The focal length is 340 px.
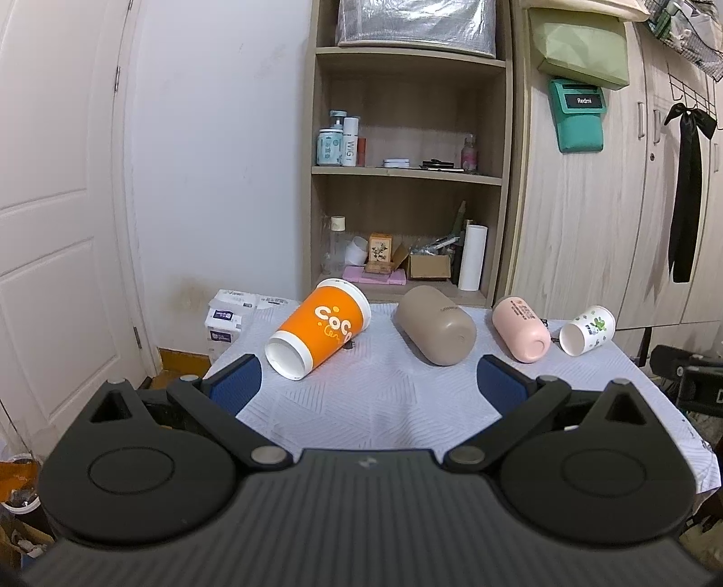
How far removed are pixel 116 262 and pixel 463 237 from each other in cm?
129.9

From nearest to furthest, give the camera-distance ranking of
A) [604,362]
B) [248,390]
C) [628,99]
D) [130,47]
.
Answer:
[248,390], [604,362], [628,99], [130,47]

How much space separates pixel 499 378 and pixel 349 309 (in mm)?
316

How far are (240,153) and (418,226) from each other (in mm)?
683

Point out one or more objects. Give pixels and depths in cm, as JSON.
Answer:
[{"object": "brown cup", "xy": [436, 330], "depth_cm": 39.2}, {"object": "table", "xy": [375, 407], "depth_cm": 34.0}, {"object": "pink cup", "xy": [522, 329], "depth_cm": 41.5}, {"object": "white cup", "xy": [588, 330], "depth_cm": 41.5}, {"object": "orange cup", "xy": [319, 332], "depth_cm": 38.1}]

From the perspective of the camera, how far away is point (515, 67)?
2.105 feet

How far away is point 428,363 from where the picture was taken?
0.419m

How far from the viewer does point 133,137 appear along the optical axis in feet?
3.453

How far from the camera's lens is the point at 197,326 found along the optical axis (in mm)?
1338

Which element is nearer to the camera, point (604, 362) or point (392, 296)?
point (604, 362)

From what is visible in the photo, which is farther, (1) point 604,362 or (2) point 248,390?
(1) point 604,362

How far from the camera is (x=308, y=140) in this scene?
744mm

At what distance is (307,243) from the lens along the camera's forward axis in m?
0.830

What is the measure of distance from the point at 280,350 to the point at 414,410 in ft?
0.529

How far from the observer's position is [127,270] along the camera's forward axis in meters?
1.158

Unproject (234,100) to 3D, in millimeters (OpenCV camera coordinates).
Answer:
(-477, -647, 1029)

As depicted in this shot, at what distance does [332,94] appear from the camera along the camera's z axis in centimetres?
93.1

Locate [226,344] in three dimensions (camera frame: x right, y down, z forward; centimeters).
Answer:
(-43.4, 20.1, 97.2)
